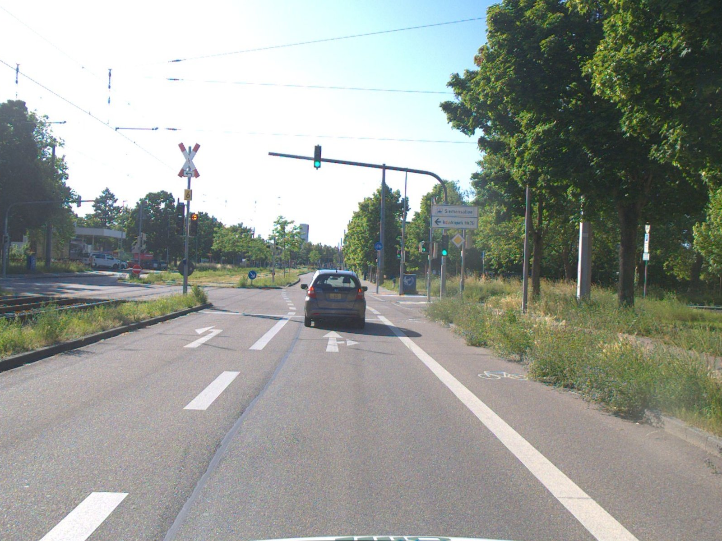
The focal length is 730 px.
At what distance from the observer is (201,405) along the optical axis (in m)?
8.16

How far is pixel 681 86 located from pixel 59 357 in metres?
10.6

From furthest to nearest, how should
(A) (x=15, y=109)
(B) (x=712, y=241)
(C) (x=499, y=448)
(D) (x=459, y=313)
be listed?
(A) (x=15, y=109), (B) (x=712, y=241), (D) (x=459, y=313), (C) (x=499, y=448)

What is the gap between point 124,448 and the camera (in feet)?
20.4

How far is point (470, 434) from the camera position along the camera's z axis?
23.3 ft

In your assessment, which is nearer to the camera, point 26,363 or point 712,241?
point 26,363

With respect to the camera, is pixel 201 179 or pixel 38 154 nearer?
pixel 201 179

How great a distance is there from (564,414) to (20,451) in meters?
5.51

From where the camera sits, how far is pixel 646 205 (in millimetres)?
22955

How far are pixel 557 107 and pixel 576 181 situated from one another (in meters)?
4.33

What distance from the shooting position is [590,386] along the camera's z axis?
28.1 feet

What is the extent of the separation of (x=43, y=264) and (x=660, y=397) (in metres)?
79.9

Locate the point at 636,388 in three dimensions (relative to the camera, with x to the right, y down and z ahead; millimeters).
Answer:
(3007, 1228, 7994)

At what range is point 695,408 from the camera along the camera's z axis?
296 inches

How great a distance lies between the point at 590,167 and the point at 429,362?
9.20 meters

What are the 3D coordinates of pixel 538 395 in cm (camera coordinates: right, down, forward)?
(229, 154, 944)

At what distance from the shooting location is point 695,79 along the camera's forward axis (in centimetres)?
1084

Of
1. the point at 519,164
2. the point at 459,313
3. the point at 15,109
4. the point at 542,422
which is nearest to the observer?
the point at 542,422

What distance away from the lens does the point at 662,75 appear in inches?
419

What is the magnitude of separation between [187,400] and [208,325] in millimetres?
10732

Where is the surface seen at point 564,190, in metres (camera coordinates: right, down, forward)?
(6.34, -2.36, 22.72)

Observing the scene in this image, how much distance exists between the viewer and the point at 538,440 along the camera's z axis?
22.4 feet

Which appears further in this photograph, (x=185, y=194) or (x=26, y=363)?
(x=185, y=194)
